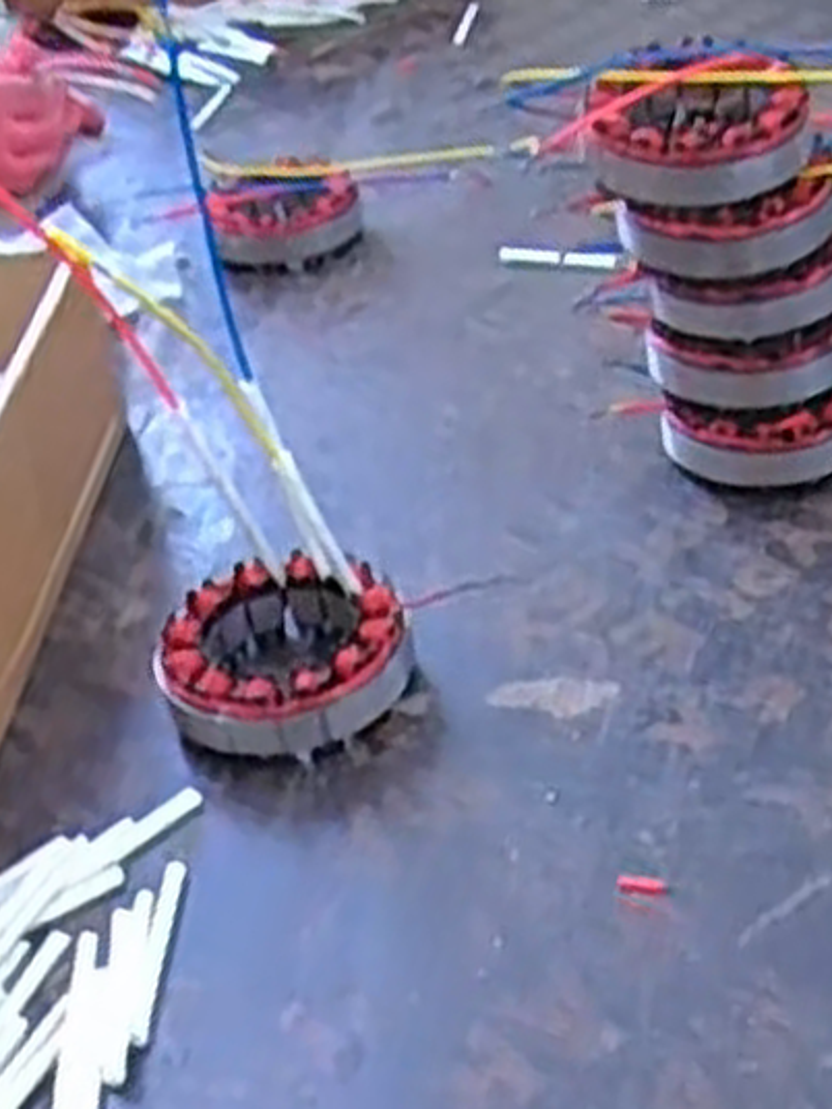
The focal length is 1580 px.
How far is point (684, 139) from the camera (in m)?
0.585
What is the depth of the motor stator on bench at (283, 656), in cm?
56.5
